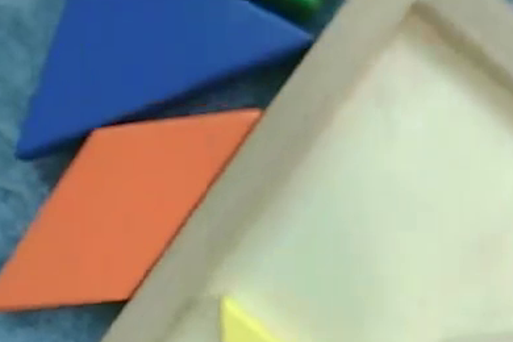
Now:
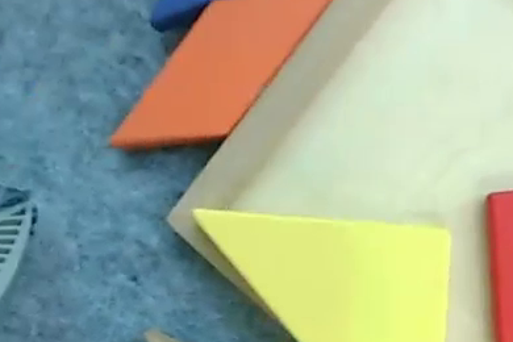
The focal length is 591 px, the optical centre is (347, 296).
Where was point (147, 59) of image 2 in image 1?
[22, 191]
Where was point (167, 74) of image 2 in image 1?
[43, 225]
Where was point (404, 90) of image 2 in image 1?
[350, 233]
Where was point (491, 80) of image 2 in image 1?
[457, 221]
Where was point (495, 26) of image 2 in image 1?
[460, 155]
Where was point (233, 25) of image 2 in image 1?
[124, 163]
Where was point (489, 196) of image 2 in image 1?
out of view
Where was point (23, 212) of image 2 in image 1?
out of view
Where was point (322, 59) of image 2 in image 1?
[244, 205]
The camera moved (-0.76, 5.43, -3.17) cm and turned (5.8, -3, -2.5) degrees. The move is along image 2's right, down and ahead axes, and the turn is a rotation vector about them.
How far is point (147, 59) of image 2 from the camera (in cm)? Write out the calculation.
In image 1: (22, 191)
Lens distortion: small
With the camera's turn undone = (22, 191) rotated by (-5.8, 3, 2.5) degrees = (69, 241)
Shift in y = 241 - 59 = 182 px
Pixels from centre = 241 - 296 = -55 px
Depth = (focal length × move down - pixels from centre × move ahead) / shift = (591 × 5.43 - (-55) × (-3.17)) / 182 = (3209.13 - 174.35) / 182 = 3034.78 / 182 = 16.7 cm
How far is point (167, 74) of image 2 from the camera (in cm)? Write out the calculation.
In image 1: (43, 225)
Lens distortion: small
With the camera's turn undone = (43, 225) rotated by (-5.8, 3, 2.5) degrees = (85, 274)
Shift in y = 274 - 74 = 200 px
Pixels from centre = 274 - 296 = -22 px
Depth = (focal length × move down - pixels from centre × move ahead) / shift = (591 × 5.43 - (-22) × (-3.17)) / 200 = (3209.13 - 69.74) / 200 = 3139.39 / 200 = 15.7 cm
